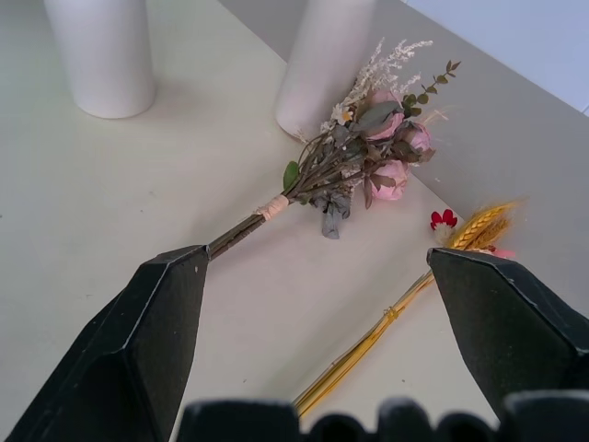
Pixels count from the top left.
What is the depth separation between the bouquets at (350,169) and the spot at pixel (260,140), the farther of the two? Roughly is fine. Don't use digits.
Three inches.
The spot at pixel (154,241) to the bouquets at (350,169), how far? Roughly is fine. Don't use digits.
Seven inches.
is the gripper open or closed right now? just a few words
it's open
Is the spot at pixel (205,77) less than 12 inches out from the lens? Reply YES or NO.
NO.
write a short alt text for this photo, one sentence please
a robot gripper reaches toward two small bundles of dried-looking flowers and wheat lying on a pale surface near white cylindrical objects.
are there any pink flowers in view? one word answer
yes
